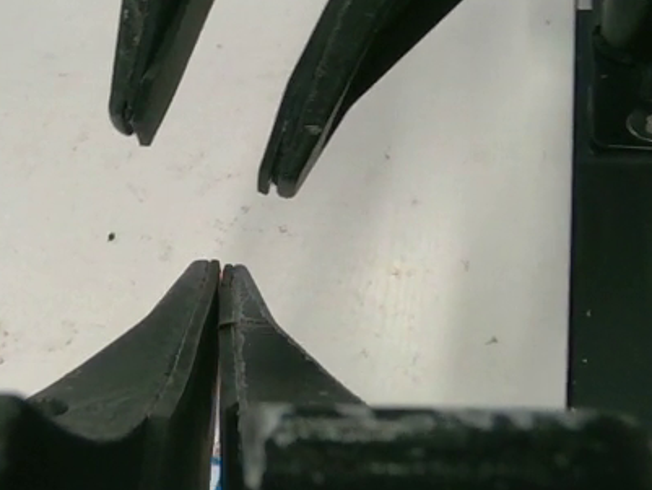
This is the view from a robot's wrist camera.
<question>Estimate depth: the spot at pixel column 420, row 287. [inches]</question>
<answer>17.0 inches</answer>
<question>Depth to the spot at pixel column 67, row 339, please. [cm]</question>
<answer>44.7 centimetres</answer>
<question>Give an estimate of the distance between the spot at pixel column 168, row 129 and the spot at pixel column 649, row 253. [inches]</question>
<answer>13.6 inches</answer>
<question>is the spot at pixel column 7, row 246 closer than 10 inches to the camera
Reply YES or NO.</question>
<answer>NO</answer>
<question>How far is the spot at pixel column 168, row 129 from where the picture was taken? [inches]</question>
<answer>21.5 inches</answer>
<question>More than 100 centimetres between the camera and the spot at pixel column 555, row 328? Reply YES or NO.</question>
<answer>NO</answer>
